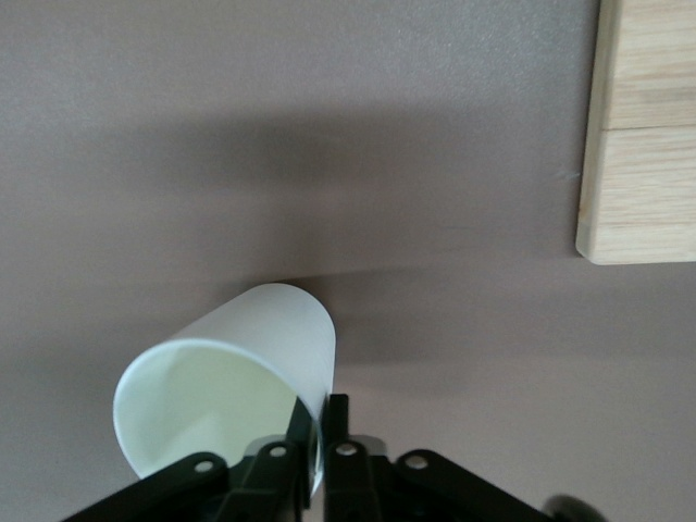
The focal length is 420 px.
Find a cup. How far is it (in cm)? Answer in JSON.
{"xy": [215, 388], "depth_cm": 18.7}
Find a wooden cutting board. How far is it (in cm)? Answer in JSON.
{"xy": [636, 218], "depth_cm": 16.8}
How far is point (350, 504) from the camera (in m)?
0.09
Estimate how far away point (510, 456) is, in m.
0.23
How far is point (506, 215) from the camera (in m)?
0.18
